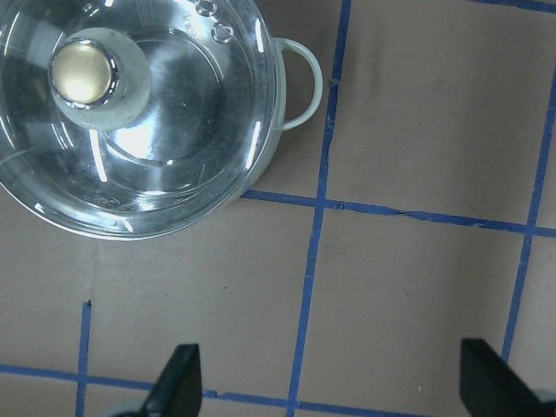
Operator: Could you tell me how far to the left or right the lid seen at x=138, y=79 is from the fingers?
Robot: 11.8 cm to the left.
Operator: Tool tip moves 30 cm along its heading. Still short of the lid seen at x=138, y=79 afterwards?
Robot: No.
